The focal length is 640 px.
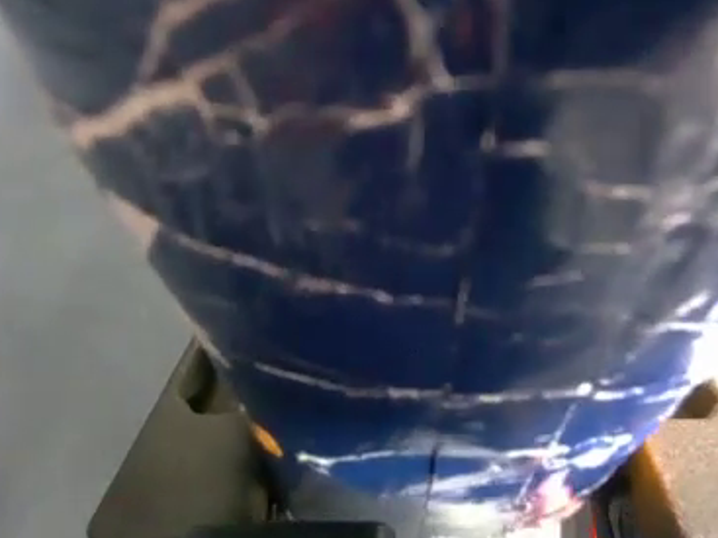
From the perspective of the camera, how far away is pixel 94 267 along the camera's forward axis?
0.172m

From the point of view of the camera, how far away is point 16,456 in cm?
14.8

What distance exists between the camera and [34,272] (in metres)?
0.171

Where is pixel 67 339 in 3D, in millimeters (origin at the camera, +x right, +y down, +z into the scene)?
(-72, 17, 162)

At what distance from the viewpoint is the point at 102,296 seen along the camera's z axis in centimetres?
16.8

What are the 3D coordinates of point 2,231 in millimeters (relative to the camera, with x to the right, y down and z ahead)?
(-97, -10, 177)

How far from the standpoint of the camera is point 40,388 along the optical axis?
0.156m

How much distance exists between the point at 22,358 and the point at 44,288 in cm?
1.9

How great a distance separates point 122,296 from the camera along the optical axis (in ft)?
0.550

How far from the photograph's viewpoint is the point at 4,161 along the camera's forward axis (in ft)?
0.621

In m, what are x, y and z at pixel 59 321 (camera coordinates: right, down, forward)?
(-0.075, 0.013, 0.164)

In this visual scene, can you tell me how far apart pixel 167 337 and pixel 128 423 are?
22mm

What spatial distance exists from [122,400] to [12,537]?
3.5 centimetres

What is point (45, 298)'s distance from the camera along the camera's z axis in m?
0.167

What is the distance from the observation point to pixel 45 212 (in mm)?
181
